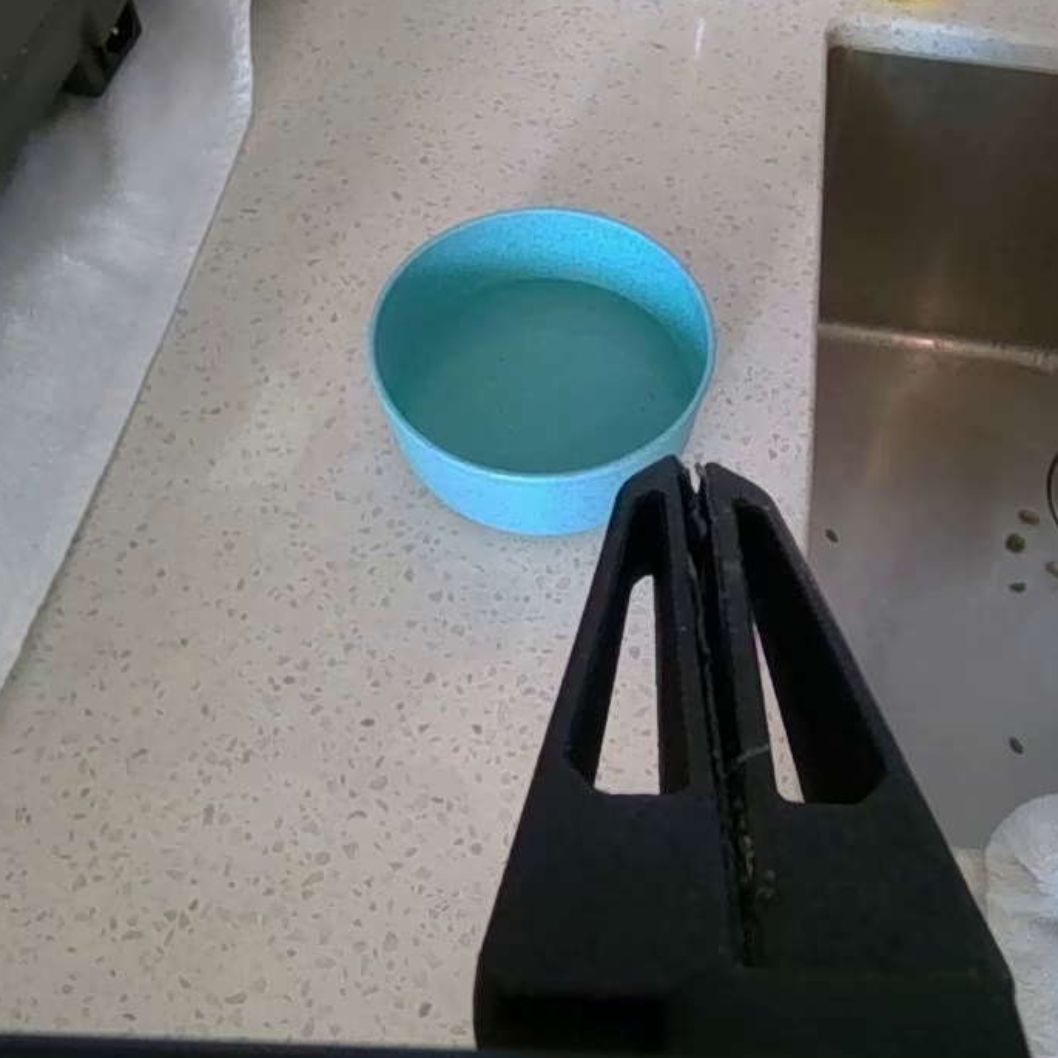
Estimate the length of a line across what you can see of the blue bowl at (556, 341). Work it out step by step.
Actual size ~ 11.9 cm
Edges: (419, 474), (657, 245)
Size in pixels = sqrt((657 - 419)**2 + (474 - 245)**2) = 330 px
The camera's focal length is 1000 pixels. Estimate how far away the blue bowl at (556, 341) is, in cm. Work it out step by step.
Depth = focal length * actual size / size in pixels = 1000 * 11.9 / 330 = 36.1 cm
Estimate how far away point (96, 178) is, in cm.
41.1
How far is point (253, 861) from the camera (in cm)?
29.4
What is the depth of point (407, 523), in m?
0.350
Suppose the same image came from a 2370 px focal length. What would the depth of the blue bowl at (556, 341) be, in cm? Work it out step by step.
Depth = focal length * actual size / size in pixels = 2370 * 11.9 / 330 = 85.5 cm
